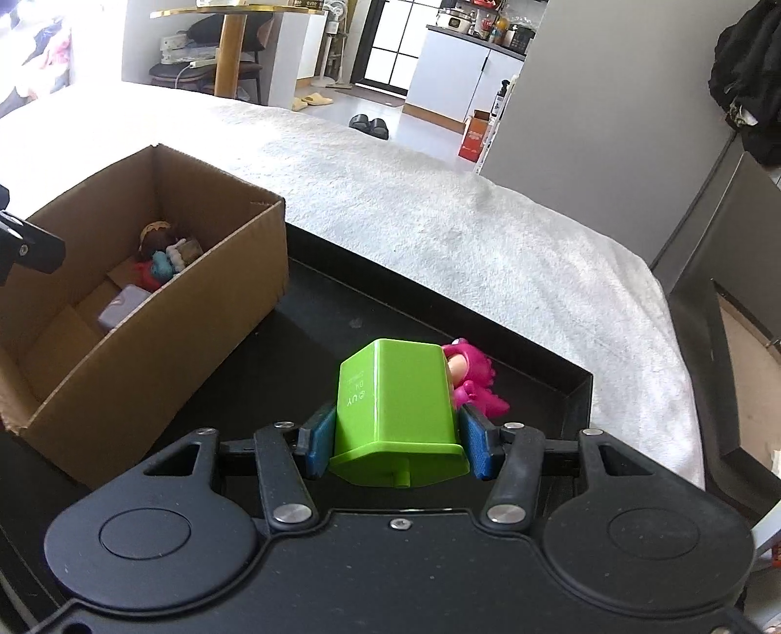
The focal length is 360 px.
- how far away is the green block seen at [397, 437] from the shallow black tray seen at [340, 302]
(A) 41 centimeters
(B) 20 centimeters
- (B)
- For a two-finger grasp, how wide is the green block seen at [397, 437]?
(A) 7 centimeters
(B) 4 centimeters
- (B)
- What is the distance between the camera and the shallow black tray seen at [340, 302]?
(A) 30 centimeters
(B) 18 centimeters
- (A)
